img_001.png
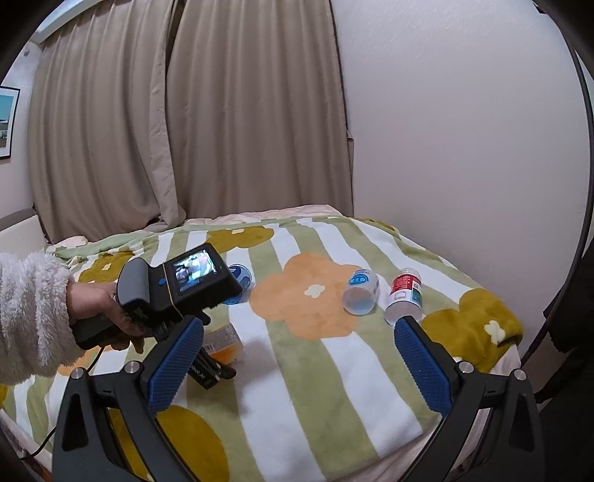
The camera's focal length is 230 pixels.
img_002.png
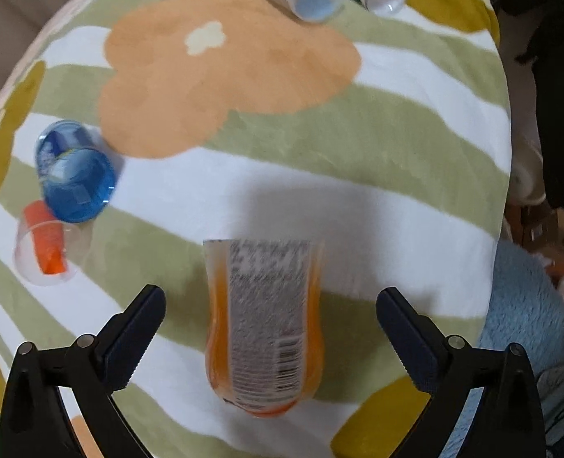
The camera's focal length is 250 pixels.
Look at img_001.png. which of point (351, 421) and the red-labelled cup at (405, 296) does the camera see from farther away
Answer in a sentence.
The red-labelled cup at (405, 296) is more distant.
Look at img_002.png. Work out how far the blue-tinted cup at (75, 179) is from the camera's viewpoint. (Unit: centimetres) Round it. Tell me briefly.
About 15 centimetres from the camera.
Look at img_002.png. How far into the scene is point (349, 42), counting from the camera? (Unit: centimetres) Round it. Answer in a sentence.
That's 17 centimetres.
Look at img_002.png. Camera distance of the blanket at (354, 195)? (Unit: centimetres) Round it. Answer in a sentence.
It's roughly 16 centimetres from the lens.
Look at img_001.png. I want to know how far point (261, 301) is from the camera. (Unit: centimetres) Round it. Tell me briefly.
Roughly 46 centimetres from the viewpoint.
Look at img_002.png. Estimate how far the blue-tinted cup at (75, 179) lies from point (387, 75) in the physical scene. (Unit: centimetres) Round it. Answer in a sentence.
It comes to 26 centimetres.
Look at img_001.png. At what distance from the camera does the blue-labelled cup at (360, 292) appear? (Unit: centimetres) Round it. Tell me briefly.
Somewhere near 39 centimetres.
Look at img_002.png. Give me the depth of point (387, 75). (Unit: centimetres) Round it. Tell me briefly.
16 centimetres, roughly.
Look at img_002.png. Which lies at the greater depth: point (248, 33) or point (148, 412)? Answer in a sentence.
I'd go with point (248, 33).
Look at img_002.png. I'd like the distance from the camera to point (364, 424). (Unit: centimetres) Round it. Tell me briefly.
Close to 14 centimetres.
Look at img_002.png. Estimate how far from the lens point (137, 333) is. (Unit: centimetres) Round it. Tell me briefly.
Roughly 8 centimetres.
